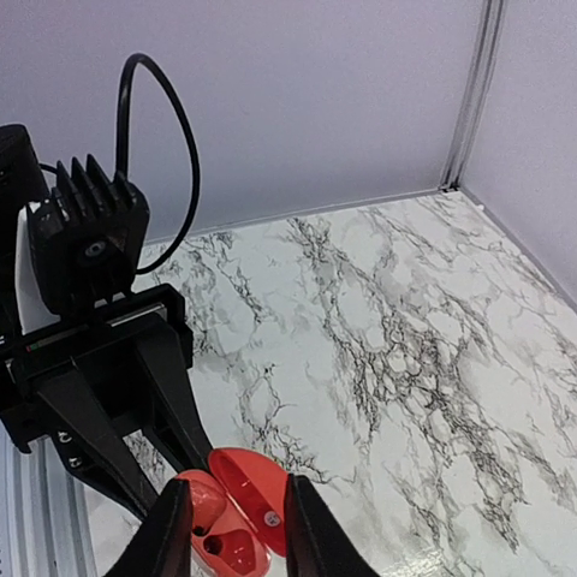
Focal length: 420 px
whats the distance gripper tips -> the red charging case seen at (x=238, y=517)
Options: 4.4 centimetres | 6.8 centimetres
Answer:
4.4 centimetres
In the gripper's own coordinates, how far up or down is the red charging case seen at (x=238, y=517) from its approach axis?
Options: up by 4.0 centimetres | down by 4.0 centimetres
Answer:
down by 4.0 centimetres
